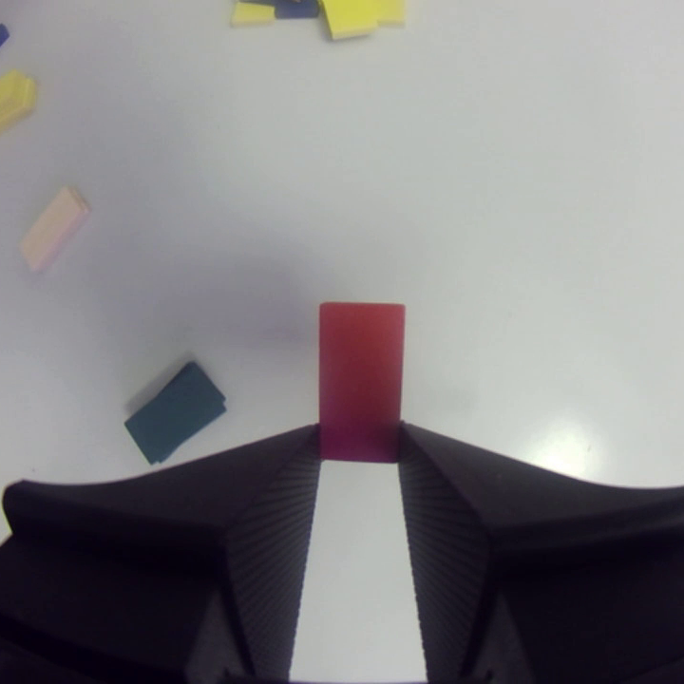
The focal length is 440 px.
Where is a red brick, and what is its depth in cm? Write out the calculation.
Position in the image: (362, 376)
Edges: (361, 303), (361, 462)
Size in pixels = 462 − 303 = 159 px
True size ≈ 4.9 cm
Distance from the camera = focal length × true size ÷ size in pixels = 440 × 4.9 ÷ 159 = 13.6 cm
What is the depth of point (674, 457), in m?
0.169
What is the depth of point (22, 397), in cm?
16.8
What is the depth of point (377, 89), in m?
0.174
